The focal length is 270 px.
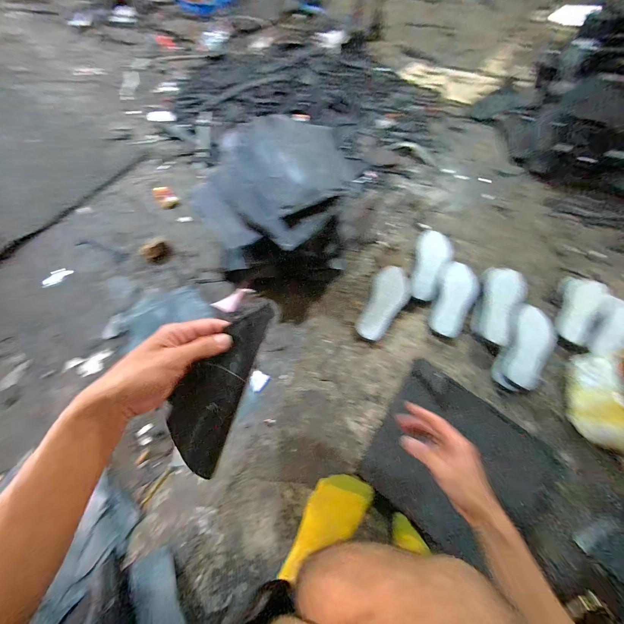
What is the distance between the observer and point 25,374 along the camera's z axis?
698 mm

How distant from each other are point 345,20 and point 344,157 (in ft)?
3.16

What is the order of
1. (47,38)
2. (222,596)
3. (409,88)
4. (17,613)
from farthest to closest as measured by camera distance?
(47,38) > (409,88) > (222,596) > (17,613)

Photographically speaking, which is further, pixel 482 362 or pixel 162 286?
pixel 162 286

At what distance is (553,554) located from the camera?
20.07 inches

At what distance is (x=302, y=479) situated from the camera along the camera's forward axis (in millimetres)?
561

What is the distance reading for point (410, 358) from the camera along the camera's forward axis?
68.0 centimetres

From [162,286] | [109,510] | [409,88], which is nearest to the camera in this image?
[109,510]

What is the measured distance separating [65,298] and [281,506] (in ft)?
2.77

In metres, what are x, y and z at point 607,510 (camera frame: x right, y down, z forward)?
(0.599, 0.403, 0.539)

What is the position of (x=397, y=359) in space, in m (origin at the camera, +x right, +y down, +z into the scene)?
(0.218, 0.121, 0.678)

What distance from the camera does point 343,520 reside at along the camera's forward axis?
0.50m

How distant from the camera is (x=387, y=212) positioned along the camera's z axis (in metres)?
0.87

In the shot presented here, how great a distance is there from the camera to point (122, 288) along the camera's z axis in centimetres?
81.3

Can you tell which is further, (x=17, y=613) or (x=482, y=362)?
(x=482, y=362)

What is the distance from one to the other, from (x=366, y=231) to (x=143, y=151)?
0.93 meters

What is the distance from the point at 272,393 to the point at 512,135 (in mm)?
1400

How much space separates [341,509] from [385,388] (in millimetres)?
270

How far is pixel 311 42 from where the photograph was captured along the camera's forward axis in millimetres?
1233

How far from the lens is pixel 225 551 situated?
0.51 m

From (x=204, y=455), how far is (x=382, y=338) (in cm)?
51.3

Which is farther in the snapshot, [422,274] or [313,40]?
[313,40]

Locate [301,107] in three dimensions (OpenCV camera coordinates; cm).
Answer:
(-4.1, -83.5, 108.7)
